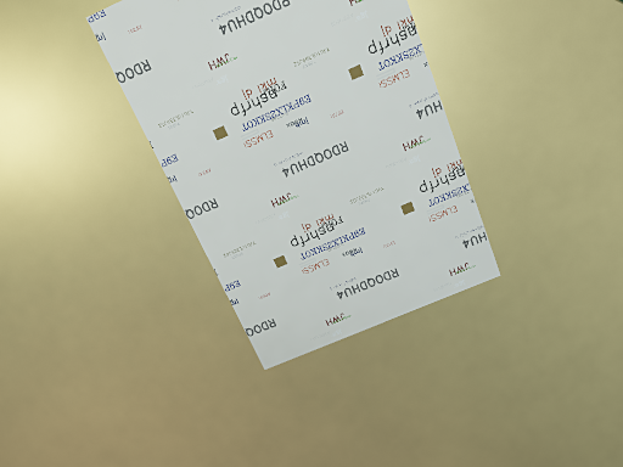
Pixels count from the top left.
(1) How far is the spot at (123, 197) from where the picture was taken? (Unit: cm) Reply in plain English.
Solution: The distance from the camera to the spot at (123, 197) is 32 cm.
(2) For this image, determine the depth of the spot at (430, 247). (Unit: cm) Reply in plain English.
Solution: Along the camera's viewing axis, the spot at (430, 247) is 33 cm out.
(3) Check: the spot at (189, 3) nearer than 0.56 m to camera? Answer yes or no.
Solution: yes
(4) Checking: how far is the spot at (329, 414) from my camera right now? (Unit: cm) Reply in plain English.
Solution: Relative to the camera, the spot at (329, 414) sits at a depth of 37 cm.
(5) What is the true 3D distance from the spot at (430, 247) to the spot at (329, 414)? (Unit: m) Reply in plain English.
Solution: The real-world distance between the spot at (430, 247) and the spot at (329, 414) is approximately 0.17 m.
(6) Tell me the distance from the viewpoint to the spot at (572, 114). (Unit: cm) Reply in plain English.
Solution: The spot at (572, 114) lies at roughly 31 cm from the camera.
